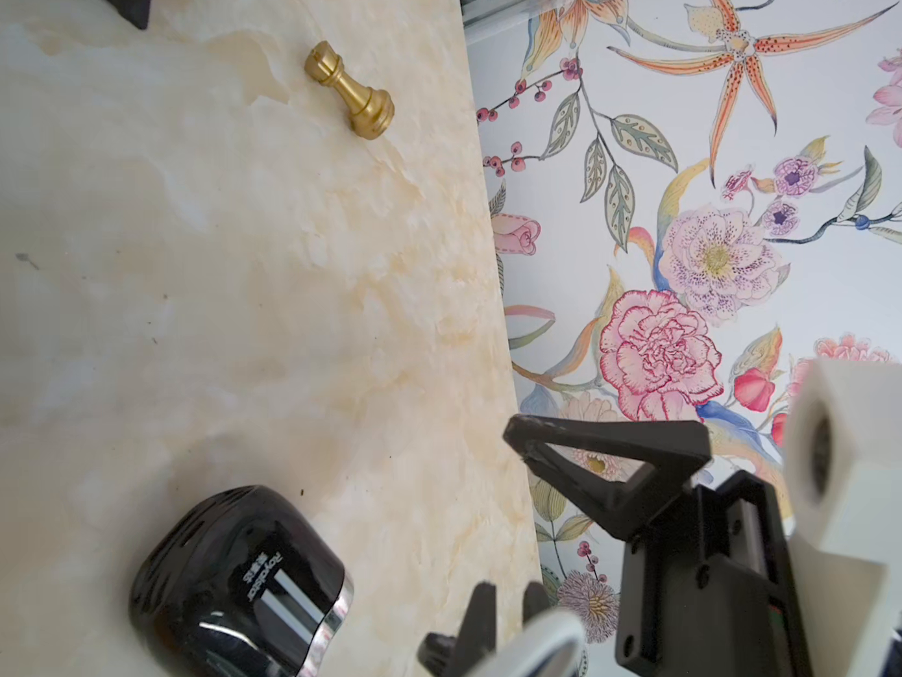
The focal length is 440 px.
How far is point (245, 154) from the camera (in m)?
0.195
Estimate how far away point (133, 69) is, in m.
0.155
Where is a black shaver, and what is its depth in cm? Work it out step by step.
Position in the image: (242, 589)
Opposite edges: (167, 534), (319, 665)
Size in the image = √((319 − 167)² + (665 − 534)²) = 201 px
Actual size ≈ 6.7 cm
Distance = focal length × actual size ÷ size in the image = 440 × 6.7 ÷ 201 = 14.7 cm
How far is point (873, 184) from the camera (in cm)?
42.9
